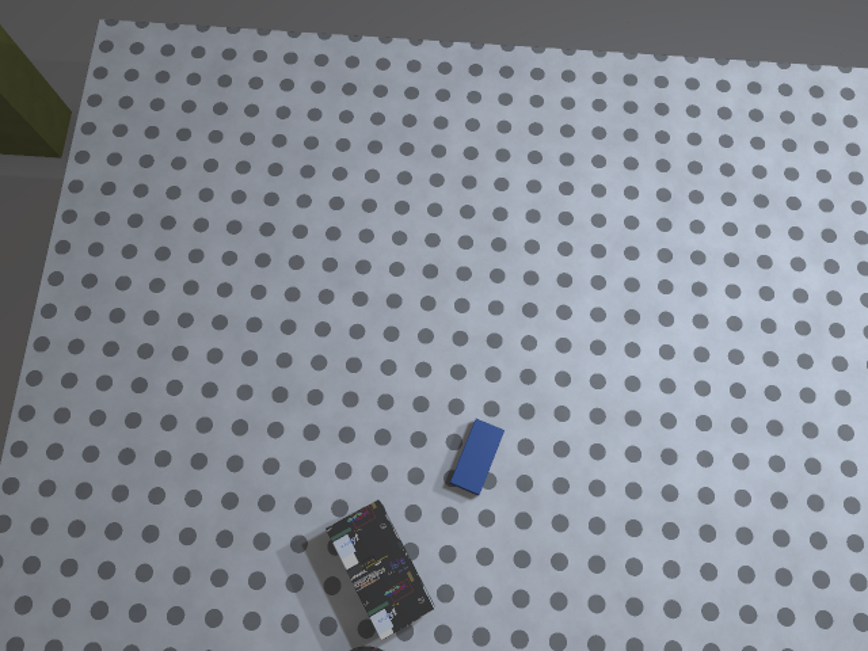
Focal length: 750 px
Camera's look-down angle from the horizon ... 74°
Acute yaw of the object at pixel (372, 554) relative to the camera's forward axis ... 31°
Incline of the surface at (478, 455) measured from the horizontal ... 0°
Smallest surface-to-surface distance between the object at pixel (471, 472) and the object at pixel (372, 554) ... 0.099 m
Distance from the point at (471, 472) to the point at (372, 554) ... 0.179 m
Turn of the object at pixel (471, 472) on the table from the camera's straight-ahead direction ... 20°
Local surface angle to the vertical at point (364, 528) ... 90°
